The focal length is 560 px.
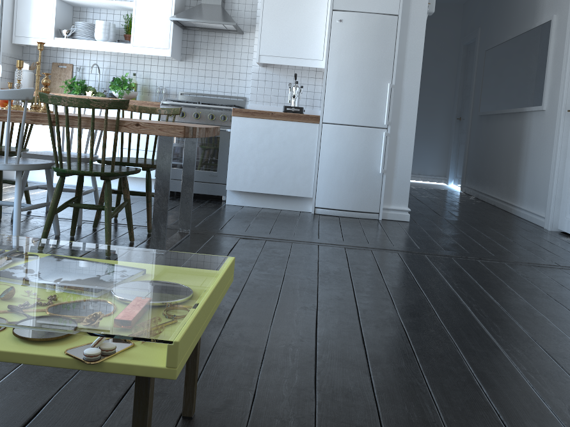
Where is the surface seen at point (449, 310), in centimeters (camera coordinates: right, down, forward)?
(74, 43, 258)

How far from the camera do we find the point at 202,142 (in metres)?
5.21

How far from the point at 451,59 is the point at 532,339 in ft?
26.3

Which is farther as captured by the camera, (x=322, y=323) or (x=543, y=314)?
(x=543, y=314)

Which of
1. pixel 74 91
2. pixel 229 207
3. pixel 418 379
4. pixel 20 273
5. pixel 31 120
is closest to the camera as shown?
pixel 418 379

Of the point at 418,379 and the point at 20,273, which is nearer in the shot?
the point at 418,379

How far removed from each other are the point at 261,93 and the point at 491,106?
3.41 m

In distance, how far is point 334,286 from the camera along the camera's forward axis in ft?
9.22

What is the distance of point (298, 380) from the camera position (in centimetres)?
176

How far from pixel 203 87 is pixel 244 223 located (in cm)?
210

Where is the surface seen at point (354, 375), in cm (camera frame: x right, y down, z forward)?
(22, 51, 183)

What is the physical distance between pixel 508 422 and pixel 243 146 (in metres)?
3.73

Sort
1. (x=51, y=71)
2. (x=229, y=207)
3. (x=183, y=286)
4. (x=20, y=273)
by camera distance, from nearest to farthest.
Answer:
(x=229, y=207) < (x=51, y=71) < (x=20, y=273) < (x=183, y=286)

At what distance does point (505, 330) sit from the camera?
2.37m

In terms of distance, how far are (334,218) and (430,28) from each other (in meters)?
5.88

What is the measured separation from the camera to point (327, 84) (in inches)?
192

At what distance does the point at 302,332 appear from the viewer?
2.16m

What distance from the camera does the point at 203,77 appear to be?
576cm

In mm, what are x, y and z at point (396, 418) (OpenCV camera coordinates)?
(304, 553, 1584)

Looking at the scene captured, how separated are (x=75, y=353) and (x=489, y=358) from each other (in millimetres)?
1557

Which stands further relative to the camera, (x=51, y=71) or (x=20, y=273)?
(x=20, y=273)

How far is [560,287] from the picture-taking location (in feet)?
10.3

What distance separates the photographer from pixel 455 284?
3.04 meters
